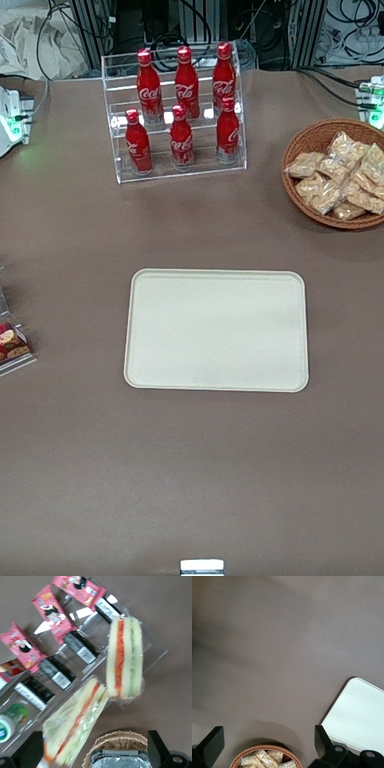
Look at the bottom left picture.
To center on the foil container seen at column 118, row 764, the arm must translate right.
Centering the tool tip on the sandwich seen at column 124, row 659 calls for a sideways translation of 3.3 centimeters right.
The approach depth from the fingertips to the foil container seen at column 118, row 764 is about 30.8 centimeters.
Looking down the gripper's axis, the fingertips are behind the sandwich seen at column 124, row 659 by 12.2 centimeters.
